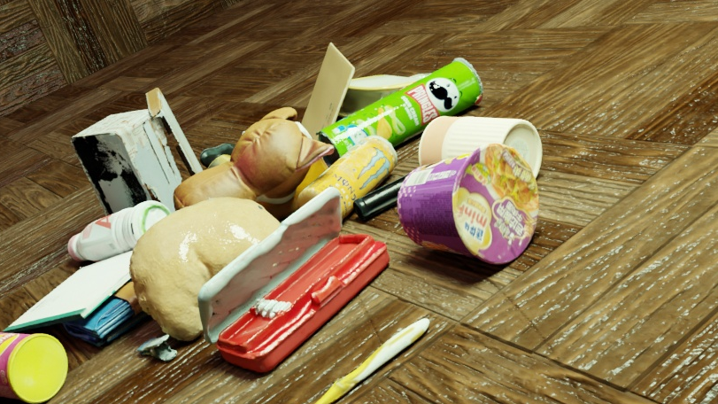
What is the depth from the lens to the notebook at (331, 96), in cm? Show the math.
Edges: (343, 55), (314, 138)
Real size across the line of sight: about 13.6 cm
Apparent size = sqrt((343 - 314)^2 + (138 - 55)^2) = 88 px
Focal length: about 810 px
Distance from the camera = focal length * real size / apparent size = 810 * 13.6 / 88 = 125.2 cm
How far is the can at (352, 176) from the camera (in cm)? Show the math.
Edges: (298, 207), (382, 137)
Real size across the line of sight: about 13.5 cm
Apparent size = sqrt((382 - 298)^2 + (207 - 137)^2) = 109 px
Distance from the camera = focal length * real size / apparent size = 810 * 13.5 / 109 = 100.3 cm
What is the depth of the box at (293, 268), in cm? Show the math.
Edges: (224, 359), (367, 234)
Real size across the line of sight: about 18.7 cm
Apparent size = sqrt((367 - 224)^2 + (359 - 234)^2) = 190 px
Distance from the camera = focal length * real size / apparent size = 810 * 18.7 / 190 = 79.7 cm
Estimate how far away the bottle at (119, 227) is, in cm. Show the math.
Edges: (67, 251), (171, 210)
Real size across the line of sight: about 15.3 cm
Apparent size = sqrt((171 - 67)^2 + (251 - 210)^2) = 112 px
Distance from the camera = focal length * real size / apparent size = 810 * 15.3 / 112 = 110.7 cm
